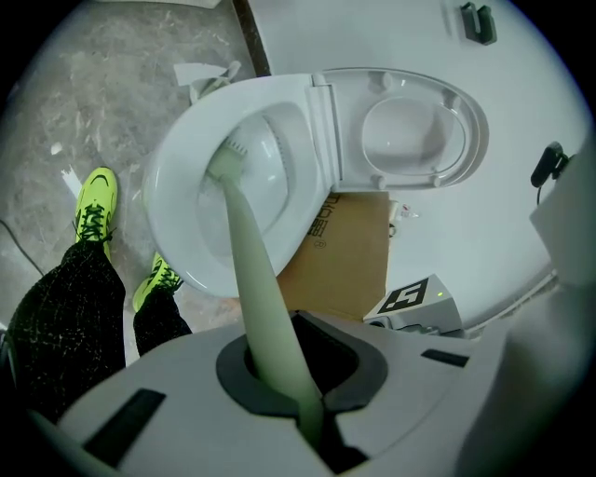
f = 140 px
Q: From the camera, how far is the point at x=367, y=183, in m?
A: 0.461 m
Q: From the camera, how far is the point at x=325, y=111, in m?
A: 0.299 m
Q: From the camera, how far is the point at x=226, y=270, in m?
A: 0.191 m
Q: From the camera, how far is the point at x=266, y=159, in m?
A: 0.423 m
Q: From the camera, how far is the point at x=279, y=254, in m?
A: 0.316 m
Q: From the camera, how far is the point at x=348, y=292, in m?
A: 0.308 m
